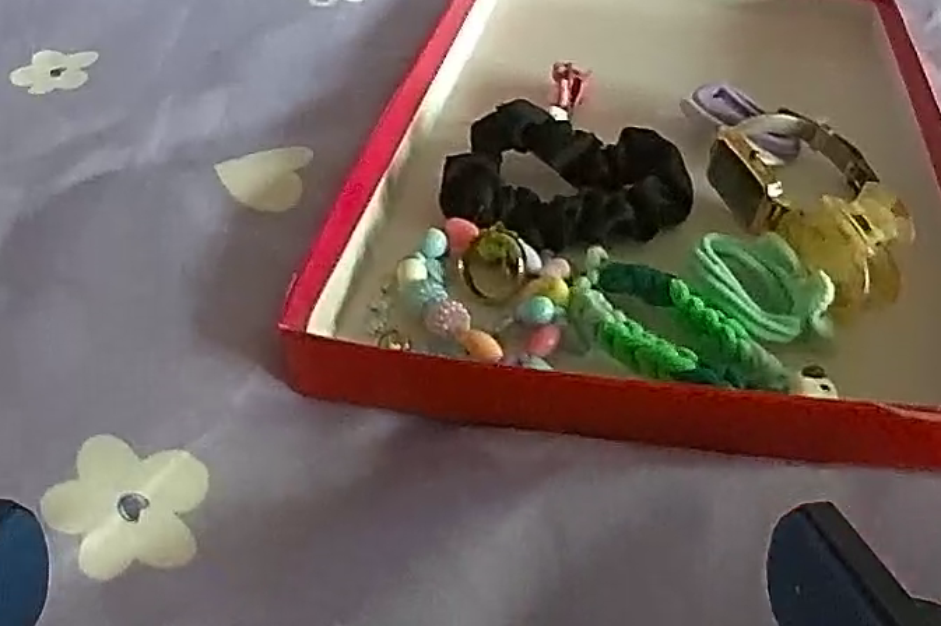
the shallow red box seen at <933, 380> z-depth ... 22.3 centimeters
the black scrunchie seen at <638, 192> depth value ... 28.1 centimeters
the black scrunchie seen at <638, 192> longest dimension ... 8.5 centimeters
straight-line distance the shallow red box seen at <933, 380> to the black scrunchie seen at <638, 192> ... 11.6 centimeters
